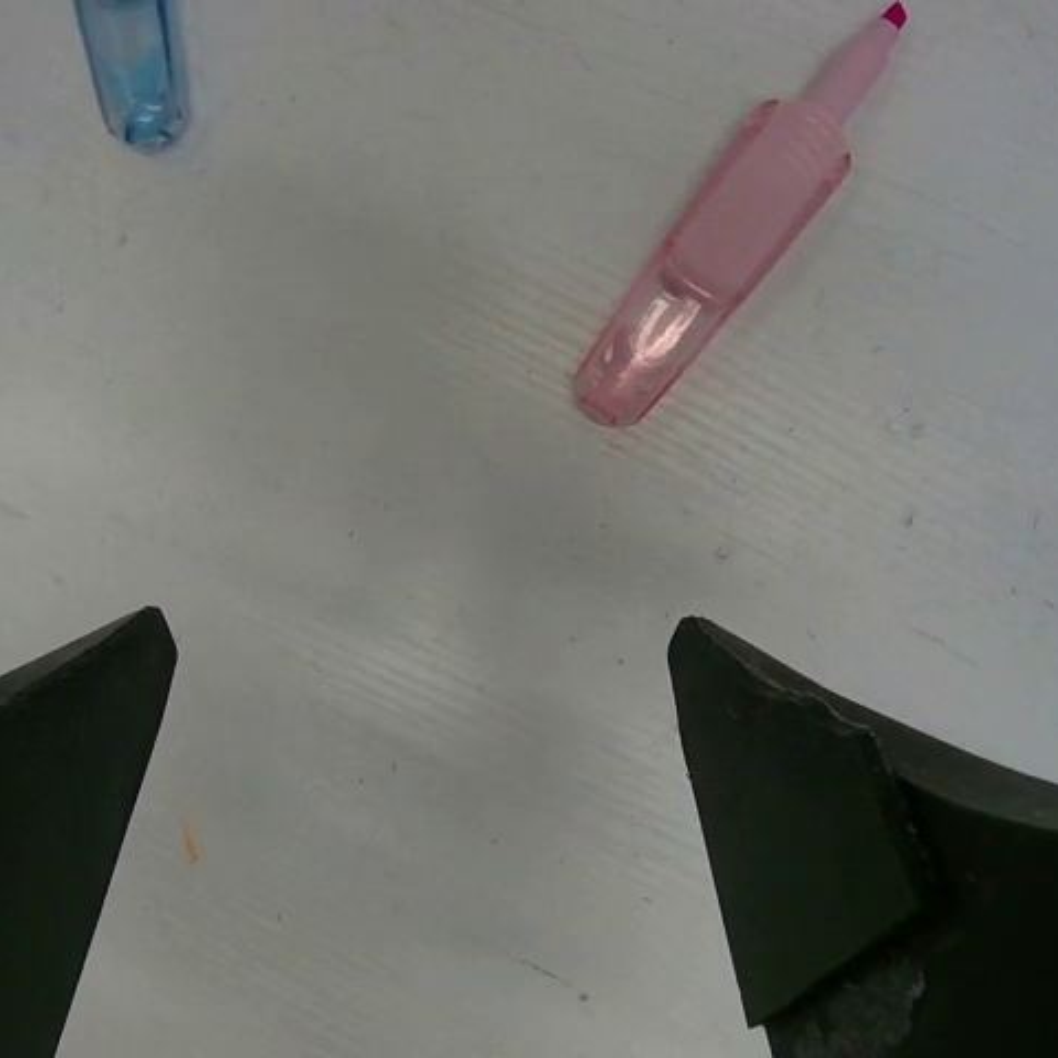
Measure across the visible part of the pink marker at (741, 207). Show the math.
Real size ≈ 2.5 cm
Edge pixels: (707, 179), (787, 245)
Apparent size = sqrt((787 - 707)^2 + (245 - 179)^2) = 104 px
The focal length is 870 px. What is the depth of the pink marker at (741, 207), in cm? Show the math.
Distance = focal length * real size / apparent size = 870 * 2.5 / 104 = 20.9 cm
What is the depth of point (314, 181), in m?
0.225
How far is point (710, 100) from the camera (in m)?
0.212
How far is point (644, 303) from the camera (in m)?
0.216
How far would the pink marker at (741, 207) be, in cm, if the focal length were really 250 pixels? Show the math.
Distance = focal length * real size / apparent size = 250 * 2.5 / 104 = 6.0 cm
